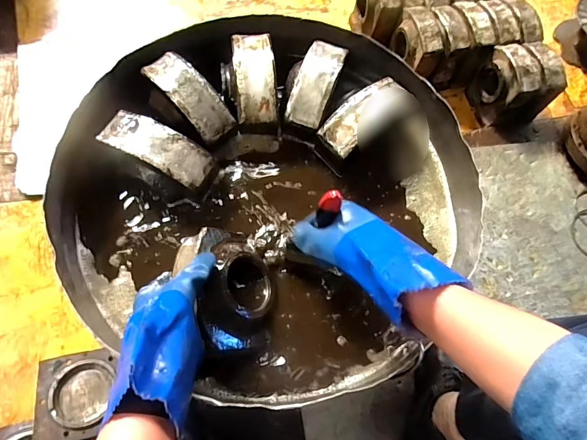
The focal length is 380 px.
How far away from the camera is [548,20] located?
51.93 inches

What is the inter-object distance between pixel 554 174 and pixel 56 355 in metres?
1.282

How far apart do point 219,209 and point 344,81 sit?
1.141 feet

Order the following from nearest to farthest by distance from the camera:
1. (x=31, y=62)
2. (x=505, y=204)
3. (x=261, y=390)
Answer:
1. (x=261, y=390)
2. (x=505, y=204)
3. (x=31, y=62)

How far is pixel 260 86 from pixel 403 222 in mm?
307

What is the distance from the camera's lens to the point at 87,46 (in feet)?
3.800

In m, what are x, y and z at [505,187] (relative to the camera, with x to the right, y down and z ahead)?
(0.560, -0.085, 1.001)

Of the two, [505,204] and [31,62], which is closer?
[505,204]

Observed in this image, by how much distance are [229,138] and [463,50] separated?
0.763 m

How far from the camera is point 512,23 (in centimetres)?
101.7

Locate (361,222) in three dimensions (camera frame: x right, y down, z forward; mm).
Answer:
(79, 3, 443)

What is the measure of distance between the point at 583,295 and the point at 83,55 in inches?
59.83

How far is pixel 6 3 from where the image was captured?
1.149m

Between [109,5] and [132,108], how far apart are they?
88.1cm

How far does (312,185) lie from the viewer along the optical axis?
24.03 inches

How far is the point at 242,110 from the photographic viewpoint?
57.9cm

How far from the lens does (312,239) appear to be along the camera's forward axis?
1.502ft

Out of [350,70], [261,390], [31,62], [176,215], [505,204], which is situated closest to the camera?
[261,390]

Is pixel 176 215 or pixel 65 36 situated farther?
pixel 65 36

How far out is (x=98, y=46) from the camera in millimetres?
1167

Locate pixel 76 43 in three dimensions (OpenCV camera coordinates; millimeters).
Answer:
(-653, -532, 1151)

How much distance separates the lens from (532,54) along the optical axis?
3.192 ft
